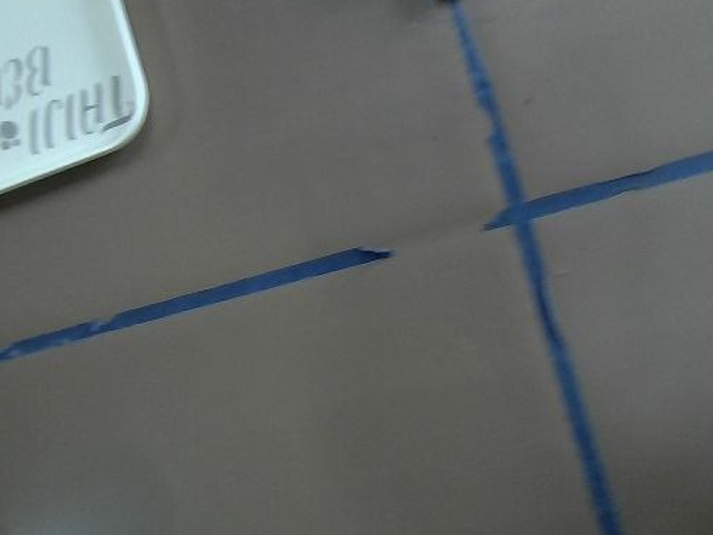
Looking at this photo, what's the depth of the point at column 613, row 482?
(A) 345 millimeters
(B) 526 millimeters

(A)

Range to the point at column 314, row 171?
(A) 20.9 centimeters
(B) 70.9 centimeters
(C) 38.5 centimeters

(C)

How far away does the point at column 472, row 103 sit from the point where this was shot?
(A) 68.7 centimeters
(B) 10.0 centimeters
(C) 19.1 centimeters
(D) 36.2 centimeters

(D)

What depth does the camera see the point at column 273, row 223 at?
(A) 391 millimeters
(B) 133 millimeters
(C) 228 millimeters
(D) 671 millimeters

(A)

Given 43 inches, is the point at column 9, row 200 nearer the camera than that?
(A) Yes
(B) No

(A)

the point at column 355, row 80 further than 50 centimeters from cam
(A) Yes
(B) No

(B)

